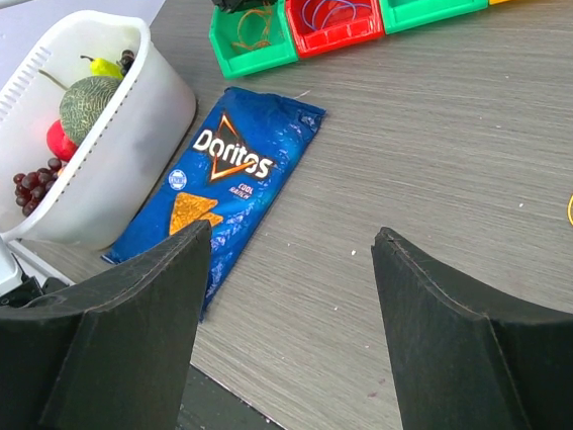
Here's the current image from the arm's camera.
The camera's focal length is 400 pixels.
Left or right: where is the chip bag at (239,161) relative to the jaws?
left
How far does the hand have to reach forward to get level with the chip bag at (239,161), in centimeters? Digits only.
27.3
